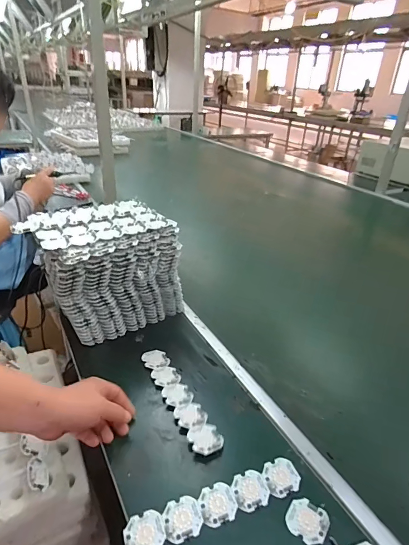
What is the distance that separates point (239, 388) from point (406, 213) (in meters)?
1.814

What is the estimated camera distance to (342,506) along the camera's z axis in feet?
1.464

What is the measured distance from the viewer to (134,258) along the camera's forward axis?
0.648m

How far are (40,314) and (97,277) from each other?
0.628 metres

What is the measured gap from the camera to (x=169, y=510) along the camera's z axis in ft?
1.443

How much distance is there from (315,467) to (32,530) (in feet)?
1.414

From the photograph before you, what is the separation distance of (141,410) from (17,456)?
0.201 meters

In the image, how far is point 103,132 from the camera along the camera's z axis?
0.979 m

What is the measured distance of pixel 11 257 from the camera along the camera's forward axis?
1.180 meters

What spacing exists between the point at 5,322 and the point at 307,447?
1.228 meters

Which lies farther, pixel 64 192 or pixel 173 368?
pixel 64 192

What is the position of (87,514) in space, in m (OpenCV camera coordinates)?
(-0.192, 0.399, 0.566)

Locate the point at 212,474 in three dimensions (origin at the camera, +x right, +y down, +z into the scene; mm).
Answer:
(11, 284, 482)

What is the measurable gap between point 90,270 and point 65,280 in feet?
0.148

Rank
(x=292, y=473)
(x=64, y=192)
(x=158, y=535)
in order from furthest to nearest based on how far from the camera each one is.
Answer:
(x=64, y=192) > (x=292, y=473) > (x=158, y=535)

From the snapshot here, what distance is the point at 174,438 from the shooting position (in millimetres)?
525

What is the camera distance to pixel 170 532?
1.372 ft

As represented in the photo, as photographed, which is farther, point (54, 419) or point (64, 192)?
point (64, 192)

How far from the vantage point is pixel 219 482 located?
46.9cm

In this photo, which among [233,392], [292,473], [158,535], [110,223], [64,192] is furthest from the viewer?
[64,192]

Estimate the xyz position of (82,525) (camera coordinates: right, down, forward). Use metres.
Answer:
(-0.202, 0.418, 0.567)

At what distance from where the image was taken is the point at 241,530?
0.424 meters

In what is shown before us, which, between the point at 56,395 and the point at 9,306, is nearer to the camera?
the point at 56,395
